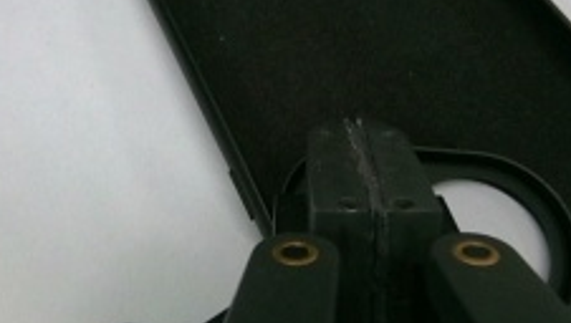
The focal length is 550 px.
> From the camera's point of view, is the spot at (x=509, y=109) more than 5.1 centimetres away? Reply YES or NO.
YES.
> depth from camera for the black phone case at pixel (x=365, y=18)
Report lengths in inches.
5.1 inches or so.
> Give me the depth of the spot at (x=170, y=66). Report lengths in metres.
Roughly 0.127 metres from the viewpoint.
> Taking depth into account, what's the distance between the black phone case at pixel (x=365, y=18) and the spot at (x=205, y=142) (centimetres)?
4.8 centimetres or so.
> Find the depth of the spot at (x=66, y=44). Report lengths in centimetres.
About 13.0 centimetres.
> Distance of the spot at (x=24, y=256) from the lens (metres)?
Its depth is about 0.112 metres.
